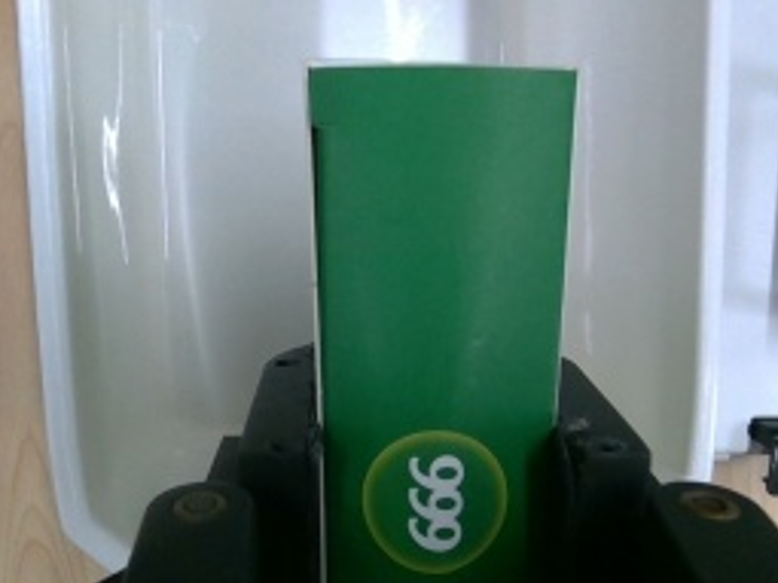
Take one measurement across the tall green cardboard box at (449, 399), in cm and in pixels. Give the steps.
Physical size ≈ 2.8 cm
Edges: (321, 399), (553, 399)
Size in the image = 553 − 321 = 232 px
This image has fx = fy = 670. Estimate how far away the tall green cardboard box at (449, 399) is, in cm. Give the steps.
Distance from the camera = focal length × physical size / size in the image = 670 × 2.8 / 232 = 8.1 cm
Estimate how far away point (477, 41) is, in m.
0.285
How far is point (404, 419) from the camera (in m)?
0.082
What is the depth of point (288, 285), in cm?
28.6
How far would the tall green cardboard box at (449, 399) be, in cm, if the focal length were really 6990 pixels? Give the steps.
Distance from the camera = focal length × physical size / size in the image = 6990 × 2.8 / 232 = 84.4 cm
